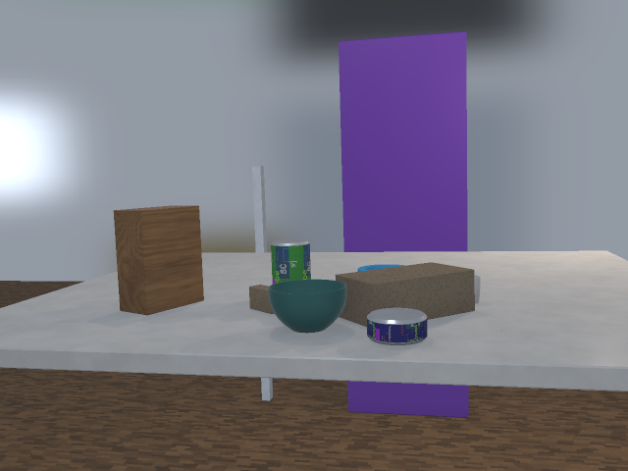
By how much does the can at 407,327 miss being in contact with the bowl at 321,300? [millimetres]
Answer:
45
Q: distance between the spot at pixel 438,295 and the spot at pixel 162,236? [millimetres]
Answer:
489
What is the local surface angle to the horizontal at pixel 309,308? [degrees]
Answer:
78
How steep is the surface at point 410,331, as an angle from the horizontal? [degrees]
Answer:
90
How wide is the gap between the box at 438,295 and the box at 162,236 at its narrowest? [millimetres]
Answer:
297
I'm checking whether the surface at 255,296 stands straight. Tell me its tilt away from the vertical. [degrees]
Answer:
0
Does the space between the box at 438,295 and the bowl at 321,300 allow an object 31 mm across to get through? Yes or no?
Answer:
no
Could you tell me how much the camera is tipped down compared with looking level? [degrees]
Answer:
6
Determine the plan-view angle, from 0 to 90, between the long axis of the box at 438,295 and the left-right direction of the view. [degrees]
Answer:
30
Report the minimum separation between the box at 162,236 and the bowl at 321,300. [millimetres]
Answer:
241
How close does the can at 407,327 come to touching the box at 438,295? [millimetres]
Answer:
13
